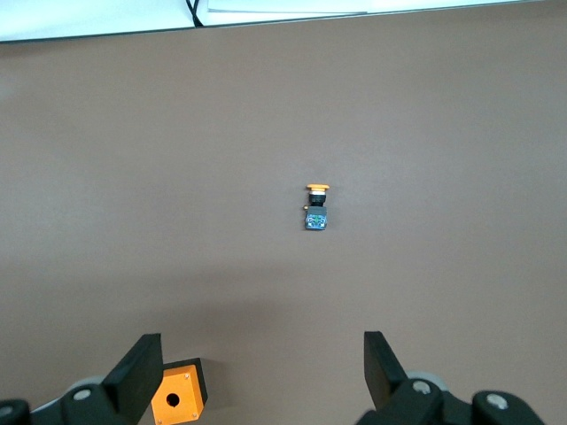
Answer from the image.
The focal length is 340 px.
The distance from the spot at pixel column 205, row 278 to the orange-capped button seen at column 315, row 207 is 0.234 meters.
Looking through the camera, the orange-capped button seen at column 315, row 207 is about 0.581 meters away.
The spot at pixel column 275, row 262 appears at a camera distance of 0.609 meters.
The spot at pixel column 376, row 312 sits 0.604 meters from the camera.
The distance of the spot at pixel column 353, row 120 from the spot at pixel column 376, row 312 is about 0.343 meters.
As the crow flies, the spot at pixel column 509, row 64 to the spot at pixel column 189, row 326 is 0.738 meters.
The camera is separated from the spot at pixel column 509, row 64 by 0.604 meters.
